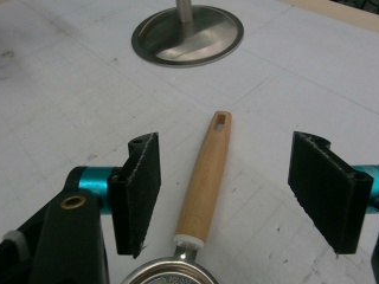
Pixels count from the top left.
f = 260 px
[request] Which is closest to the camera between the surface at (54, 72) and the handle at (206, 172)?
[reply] The handle at (206, 172)
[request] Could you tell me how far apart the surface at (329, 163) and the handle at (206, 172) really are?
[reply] About 0.116 m
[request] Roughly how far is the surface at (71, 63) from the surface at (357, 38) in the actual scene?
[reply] About 0.347 m
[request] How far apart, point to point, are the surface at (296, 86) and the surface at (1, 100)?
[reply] About 0.319 m
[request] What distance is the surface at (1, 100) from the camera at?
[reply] About 0.292 m
